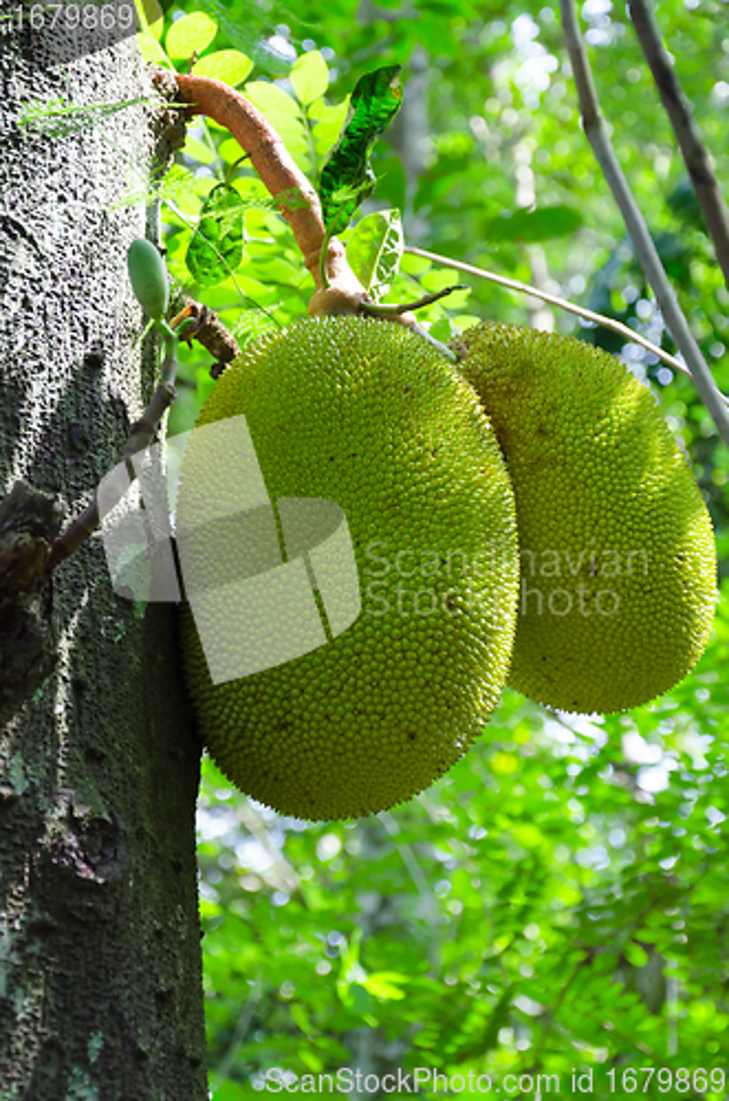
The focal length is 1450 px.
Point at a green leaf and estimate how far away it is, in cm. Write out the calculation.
Pixel: (357, 146)
Endpoints: (329, 232), (388, 67)
Size in the image = sqrt((388 - 329)**2 + (232 - 67)**2) = 175 px
Real size ~ 13.0 cm
Distance from the camera = focal length * real size / size in the image = 1450 * 13.0 / 175 = 107.7 cm
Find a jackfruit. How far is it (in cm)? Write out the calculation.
Pixel: (404, 556)
Endpoints: (351, 815), (364, 322)
Size in the image = sqrt((364 - 351)**2 + (815 - 322)**2) = 493 px
Real size ~ 33.5 cm
Distance from the camera = focal length * real size / size in the image = 1450 * 33.5 / 493 = 98.5 cm
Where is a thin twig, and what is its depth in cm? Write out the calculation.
Pixel: (408, 304)
Endpoints: (364, 311), (465, 289)
Size in the image = sqrt((465 - 364)**2 + (311 - 289)**2) = 103 px
Real size ~ 8.1 cm
Distance from the camera = focal length * real size / size in the image = 1450 * 8.1 / 103 = 114.0 cm
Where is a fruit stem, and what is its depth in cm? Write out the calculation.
Pixel: (280, 190)
Endpoints: (208, 78), (357, 311)
Size in the image = sqrt((357 - 208)**2 + (311 - 78)**2) = 277 px
Real size ~ 22.0 cm
Distance from the camera = focal length * real size / size in the image = 1450 * 22.0 / 277 = 115.2 cm
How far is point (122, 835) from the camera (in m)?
0.86
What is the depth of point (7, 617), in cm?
79.1
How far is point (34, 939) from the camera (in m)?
0.80
